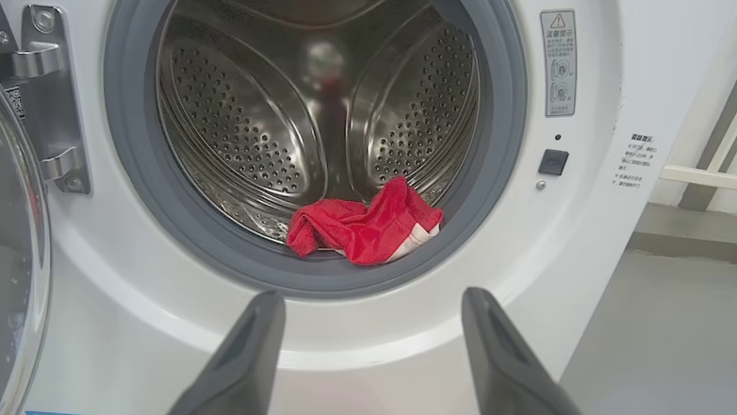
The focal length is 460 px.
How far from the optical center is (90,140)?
35.2 centimetres

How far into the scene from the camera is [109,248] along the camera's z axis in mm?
396

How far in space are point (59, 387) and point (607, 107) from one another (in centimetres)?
56.8

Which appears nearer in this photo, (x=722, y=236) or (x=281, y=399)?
(x=281, y=399)

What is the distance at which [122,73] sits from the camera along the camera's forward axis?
0.330 metres

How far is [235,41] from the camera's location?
0.637 m

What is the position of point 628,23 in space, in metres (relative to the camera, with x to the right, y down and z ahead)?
(0.187, -0.133, 0.329)

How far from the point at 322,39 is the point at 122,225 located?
0.394 meters

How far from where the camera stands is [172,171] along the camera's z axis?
0.395 metres

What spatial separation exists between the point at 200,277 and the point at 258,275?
0.053m

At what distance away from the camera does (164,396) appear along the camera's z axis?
45.9cm

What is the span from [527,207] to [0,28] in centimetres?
40.1

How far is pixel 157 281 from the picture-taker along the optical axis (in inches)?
16.38

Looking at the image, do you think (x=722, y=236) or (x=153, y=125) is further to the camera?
(x=722, y=236)

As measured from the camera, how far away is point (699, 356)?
0.899m

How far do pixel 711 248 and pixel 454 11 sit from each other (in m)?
1.320

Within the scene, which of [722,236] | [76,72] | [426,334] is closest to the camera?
[76,72]

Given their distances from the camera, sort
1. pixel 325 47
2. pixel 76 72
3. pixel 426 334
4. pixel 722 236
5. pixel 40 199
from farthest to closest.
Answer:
1. pixel 722 236
2. pixel 325 47
3. pixel 426 334
4. pixel 76 72
5. pixel 40 199

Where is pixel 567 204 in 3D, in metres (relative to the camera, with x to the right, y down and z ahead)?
(0.178, -0.003, 0.409)

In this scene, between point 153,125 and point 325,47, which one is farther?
point 325,47

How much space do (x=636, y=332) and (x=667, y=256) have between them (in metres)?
0.465

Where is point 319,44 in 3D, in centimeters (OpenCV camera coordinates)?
(-7.0, -23.0, 65.8)

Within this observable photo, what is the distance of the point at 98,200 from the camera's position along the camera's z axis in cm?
37.5
